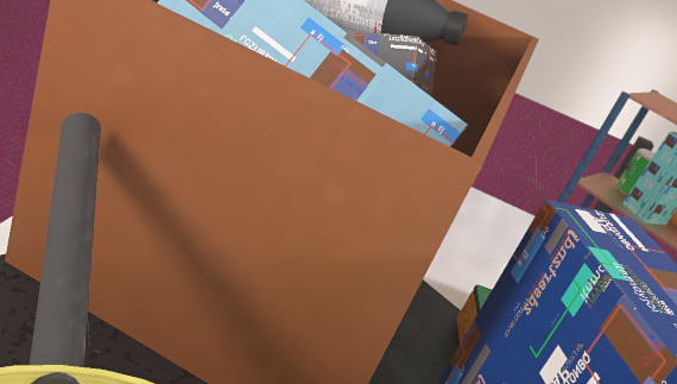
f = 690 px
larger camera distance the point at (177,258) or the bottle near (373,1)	the bottle near (373,1)
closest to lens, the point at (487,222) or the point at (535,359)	the point at (535,359)
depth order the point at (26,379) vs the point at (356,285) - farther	the point at (356,285)
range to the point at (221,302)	43.0 cm
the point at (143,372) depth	44.7 cm
